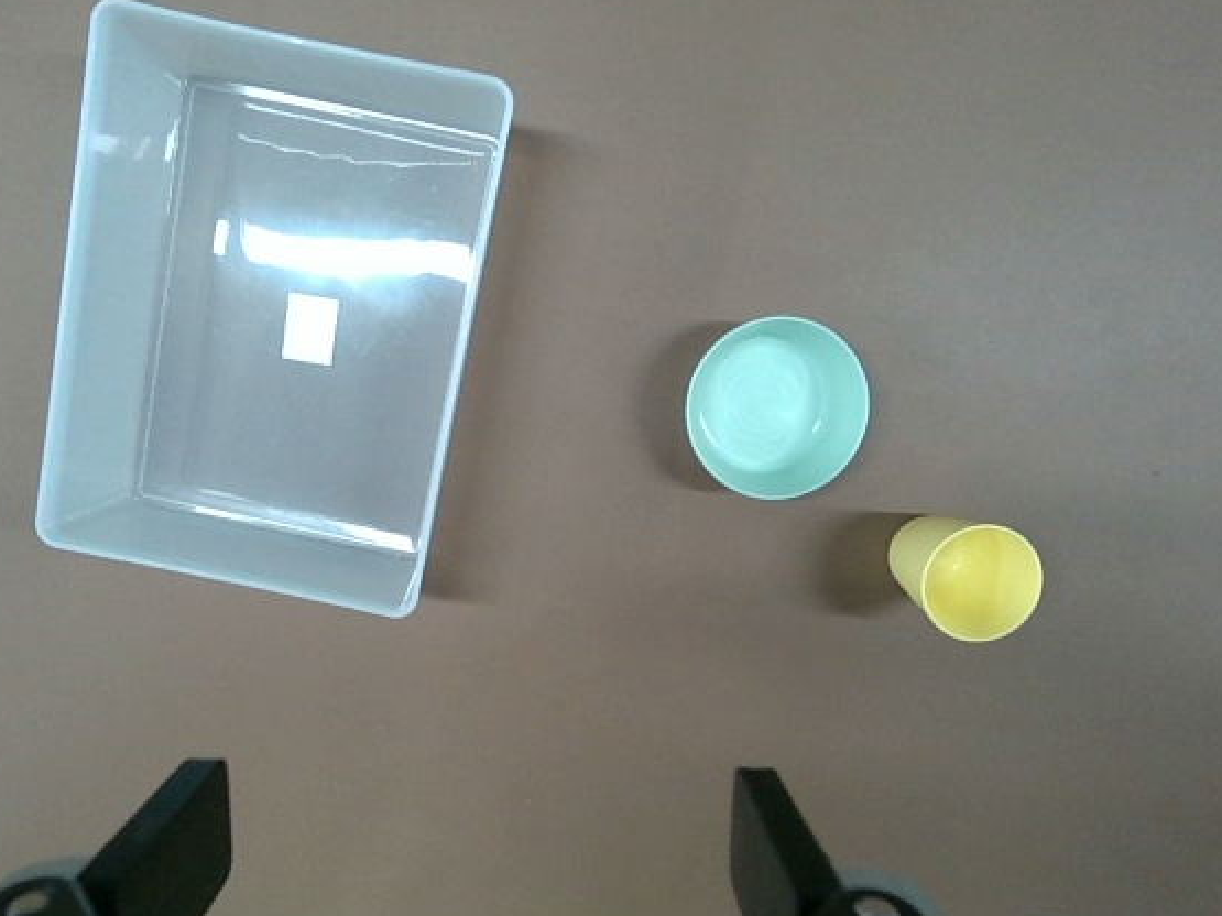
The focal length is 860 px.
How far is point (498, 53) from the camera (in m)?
0.567
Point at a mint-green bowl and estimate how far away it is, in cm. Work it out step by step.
Location: (778, 395)
Endpoints: (688, 408), (868, 408)
Size in pixels = 868 - 688 = 180 px
True size: about 11.8 cm
Depth = focal length * true size / size in pixels = 860 * 11.8 / 180 = 56.4 cm
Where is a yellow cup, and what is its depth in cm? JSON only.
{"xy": [974, 575], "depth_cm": 60.0}
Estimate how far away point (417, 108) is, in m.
0.546
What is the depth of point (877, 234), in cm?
58.2
